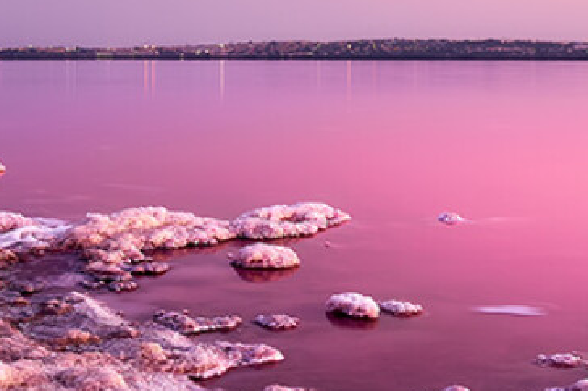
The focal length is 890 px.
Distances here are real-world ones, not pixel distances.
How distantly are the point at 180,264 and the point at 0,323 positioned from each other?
4.06 metres

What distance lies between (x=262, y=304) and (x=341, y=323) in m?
1.19

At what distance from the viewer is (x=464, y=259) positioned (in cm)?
1399

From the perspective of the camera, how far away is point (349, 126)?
3723 centimetres

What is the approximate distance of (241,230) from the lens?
1544 centimetres

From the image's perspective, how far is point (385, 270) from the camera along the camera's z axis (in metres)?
13.2

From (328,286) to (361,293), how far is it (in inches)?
21.6

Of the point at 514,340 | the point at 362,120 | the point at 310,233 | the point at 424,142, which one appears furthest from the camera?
the point at 362,120

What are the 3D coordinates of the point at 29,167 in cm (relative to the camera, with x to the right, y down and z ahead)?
(-740, -79, 2418)

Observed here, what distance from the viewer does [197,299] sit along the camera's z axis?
36.8ft

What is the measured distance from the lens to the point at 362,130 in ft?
118

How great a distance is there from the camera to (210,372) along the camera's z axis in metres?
8.54

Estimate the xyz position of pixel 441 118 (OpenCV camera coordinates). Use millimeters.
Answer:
(6526, -3435, 41332)

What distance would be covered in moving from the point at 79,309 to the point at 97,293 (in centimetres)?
93

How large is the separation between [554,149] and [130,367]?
23608 millimetres

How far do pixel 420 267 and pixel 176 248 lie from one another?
3791 millimetres

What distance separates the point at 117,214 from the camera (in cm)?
1499

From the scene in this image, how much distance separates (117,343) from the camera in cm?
903

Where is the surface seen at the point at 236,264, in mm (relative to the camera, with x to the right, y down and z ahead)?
(-870, 1028, 13229)

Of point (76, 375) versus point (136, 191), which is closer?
point (76, 375)

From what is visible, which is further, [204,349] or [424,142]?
[424,142]

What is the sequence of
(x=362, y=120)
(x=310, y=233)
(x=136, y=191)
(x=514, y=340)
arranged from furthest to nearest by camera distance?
(x=362, y=120) → (x=136, y=191) → (x=310, y=233) → (x=514, y=340)

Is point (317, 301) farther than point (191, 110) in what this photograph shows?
No
